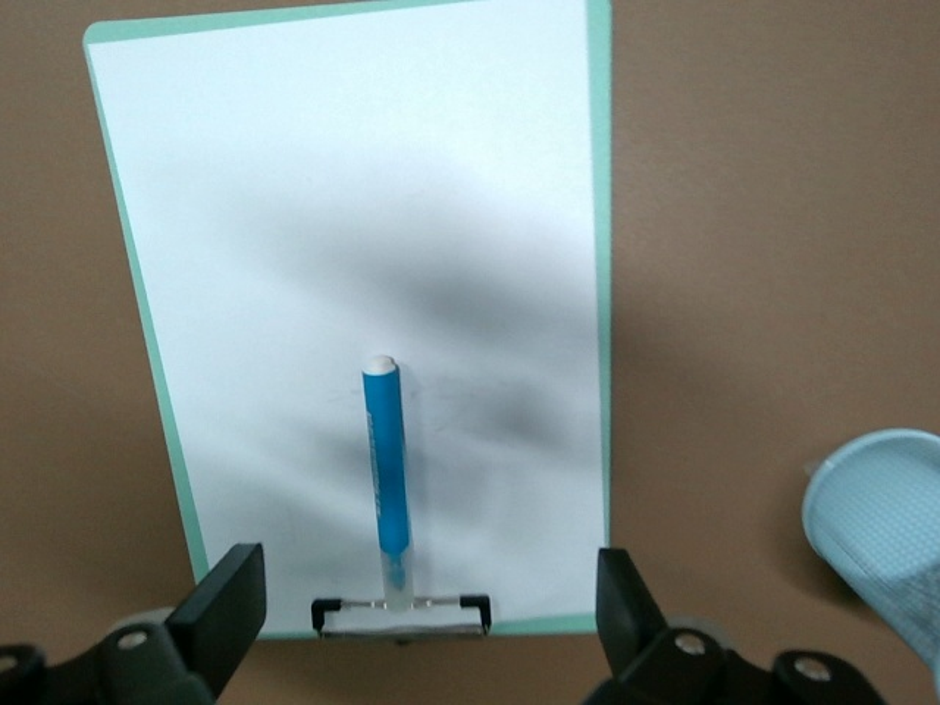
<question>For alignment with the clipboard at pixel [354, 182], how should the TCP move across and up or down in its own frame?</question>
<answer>left by 4.1 centimetres, up by 12.5 centimetres</answer>
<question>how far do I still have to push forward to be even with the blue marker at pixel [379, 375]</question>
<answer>10.2 centimetres</answer>
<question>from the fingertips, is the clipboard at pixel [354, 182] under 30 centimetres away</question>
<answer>yep</answer>
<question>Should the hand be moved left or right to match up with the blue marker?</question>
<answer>left</answer>
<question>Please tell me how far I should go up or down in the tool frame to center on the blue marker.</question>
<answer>up by 3.9 centimetres</answer>
